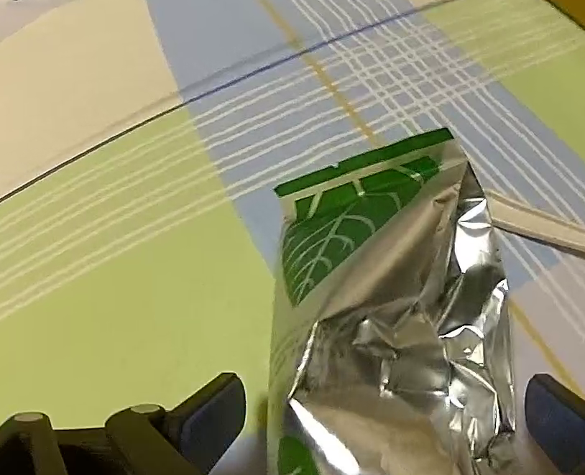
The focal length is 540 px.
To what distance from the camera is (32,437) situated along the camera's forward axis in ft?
0.273

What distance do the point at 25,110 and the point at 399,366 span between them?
266 mm

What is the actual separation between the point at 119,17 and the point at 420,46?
0.634 ft

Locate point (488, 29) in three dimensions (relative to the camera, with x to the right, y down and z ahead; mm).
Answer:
(103, -116, 264)

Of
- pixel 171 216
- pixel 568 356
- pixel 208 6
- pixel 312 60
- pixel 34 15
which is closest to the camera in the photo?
pixel 568 356

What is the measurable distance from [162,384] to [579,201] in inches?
6.99

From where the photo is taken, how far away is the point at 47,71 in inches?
11.74

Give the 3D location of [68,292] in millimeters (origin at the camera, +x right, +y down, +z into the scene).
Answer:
(-94, 22, 210)

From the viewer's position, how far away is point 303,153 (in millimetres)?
231

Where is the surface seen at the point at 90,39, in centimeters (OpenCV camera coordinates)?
(-13.3, -12.4, 30.9)

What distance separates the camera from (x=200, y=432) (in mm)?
112

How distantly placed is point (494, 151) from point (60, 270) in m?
0.193

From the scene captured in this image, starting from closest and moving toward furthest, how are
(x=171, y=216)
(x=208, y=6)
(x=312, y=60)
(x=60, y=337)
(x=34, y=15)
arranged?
(x=60, y=337) → (x=171, y=216) → (x=312, y=60) → (x=208, y=6) → (x=34, y=15)

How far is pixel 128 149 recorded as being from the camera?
0.815ft

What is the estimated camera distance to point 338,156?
0.744 ft

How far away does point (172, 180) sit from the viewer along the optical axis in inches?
9.19

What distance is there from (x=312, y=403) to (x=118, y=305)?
0.367 feet

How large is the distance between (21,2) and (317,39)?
10.22 inches

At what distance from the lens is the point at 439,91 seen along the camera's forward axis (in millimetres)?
241

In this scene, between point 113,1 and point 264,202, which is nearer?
point 264,202

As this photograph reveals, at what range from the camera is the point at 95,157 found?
0.249 meters

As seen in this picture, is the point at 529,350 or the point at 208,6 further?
the point at 208,6

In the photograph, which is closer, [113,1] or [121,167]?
[121,167]
